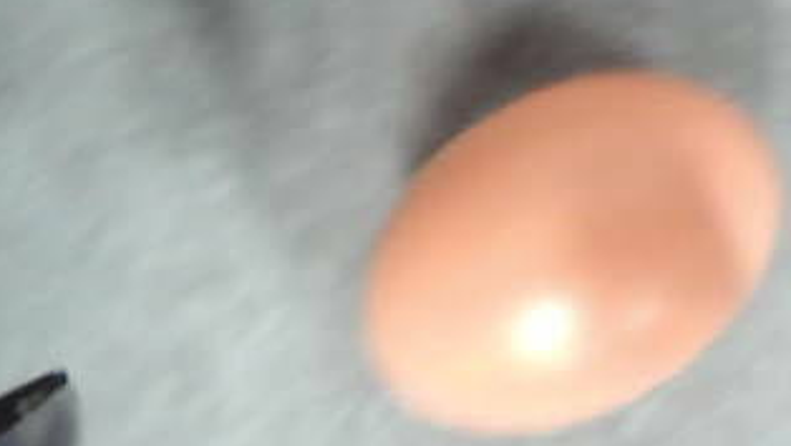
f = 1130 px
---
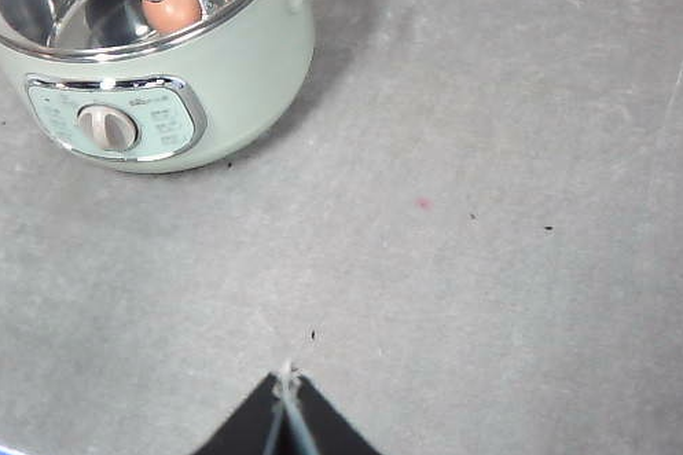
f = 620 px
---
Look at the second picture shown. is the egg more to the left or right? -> Left.
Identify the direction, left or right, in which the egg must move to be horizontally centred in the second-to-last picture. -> Left.
